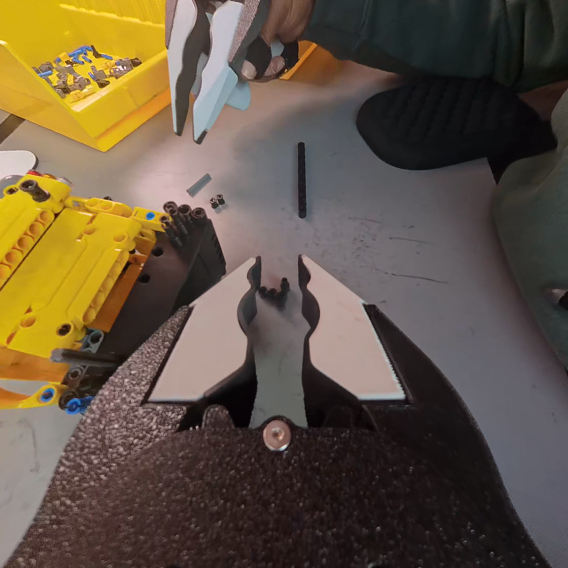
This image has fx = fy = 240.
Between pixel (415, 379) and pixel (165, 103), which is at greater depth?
pixel (165, 103)

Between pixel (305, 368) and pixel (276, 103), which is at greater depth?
pixel (276, 103)

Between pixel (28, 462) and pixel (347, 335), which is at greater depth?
pixel (28, 462)

